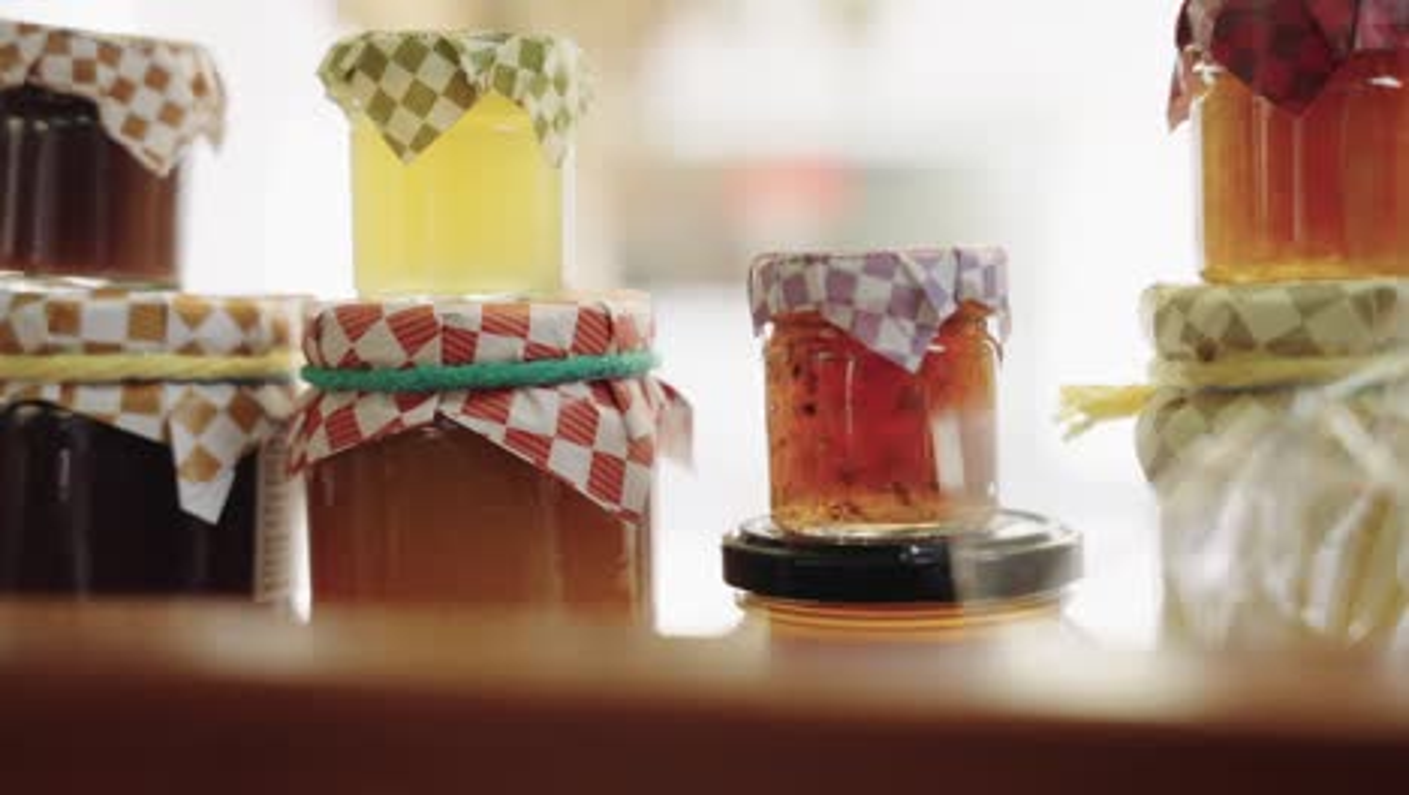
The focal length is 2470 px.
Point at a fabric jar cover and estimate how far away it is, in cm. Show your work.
Pixel: (504, 417)
Endpoints: (308, 359), (687, 414)
Apparent size = sqrt((687 - 308)^2 + (414 - 359)^2) = 383 px
Actual size: about 8.4 cm
Distance = focal length * actual size / apparent size = 2470 * 8.4 / 383 = 54.2 cm
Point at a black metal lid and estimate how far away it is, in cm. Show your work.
Pixel: (907, 564)
Endpoints: (724, 567), (1079, 561)
Apparent size = sqrt((1079 - 724)^2 + (567 - 561)^2) = 355 px
Actual size: about 7.4 cm
Distance = focal length * actual size / apparent size = 2470 * 7.4 / 355 = 51.5 cm
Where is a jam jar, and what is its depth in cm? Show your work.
Pixel: (483, 456)
Endpoints: (296, 441), (651, 471)
Apparent size = sqrt((651 - 296)^2 + (471 - 441)^2) = 356 px
Actual size: about 7.8 cm
Distance = focal length * actual size / apparent size = 2470 * 7.8 / 356 = 54.1 cm
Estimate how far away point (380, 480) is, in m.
0.543
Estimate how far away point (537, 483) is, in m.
0.541
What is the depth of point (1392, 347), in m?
0.486
